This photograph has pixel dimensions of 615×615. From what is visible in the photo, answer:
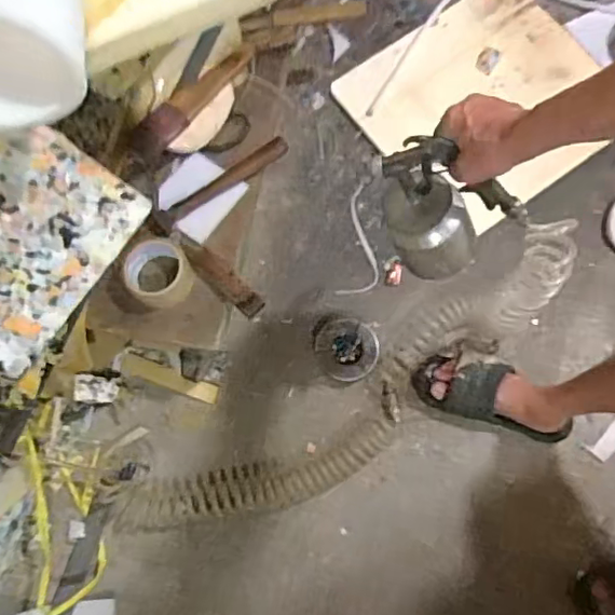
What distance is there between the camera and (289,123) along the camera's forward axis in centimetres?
122.5

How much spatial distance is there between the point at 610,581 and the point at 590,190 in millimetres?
699

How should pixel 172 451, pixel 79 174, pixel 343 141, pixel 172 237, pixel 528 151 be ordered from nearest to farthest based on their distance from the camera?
pixel 528 151 < pixel 79 174 < pixel 172 237 < pixel 172 451 < pixel 343 141

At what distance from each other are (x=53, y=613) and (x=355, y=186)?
89.1 centimetres

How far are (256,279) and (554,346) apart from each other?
1.801 feet

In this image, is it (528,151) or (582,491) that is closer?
(528,151)

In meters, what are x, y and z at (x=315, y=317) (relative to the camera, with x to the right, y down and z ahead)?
(0.015, 0.019, 1.137)

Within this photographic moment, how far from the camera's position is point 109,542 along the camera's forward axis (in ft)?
3.486

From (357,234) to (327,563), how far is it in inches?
23.08

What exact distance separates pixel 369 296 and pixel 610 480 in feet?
1.686

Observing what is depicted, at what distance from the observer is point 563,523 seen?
3.445 ft

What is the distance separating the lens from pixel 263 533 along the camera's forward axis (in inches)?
41.07

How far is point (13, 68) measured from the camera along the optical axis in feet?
1.690

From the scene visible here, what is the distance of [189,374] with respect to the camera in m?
1.042

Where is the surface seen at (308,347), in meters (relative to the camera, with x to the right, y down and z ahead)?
(0.001, 0.072, 1.116)

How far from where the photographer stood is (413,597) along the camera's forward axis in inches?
40.87

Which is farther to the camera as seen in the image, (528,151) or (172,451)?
(172,451)

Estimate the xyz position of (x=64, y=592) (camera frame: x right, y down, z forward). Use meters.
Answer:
(-0.400, 0.469, 1.034)

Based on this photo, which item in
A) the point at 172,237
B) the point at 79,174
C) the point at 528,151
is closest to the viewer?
the point at 528,151

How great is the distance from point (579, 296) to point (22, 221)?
0.942 meters

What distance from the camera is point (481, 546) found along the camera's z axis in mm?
1050

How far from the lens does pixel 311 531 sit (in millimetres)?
1045

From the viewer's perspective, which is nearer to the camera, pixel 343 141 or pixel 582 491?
pixel 582 491
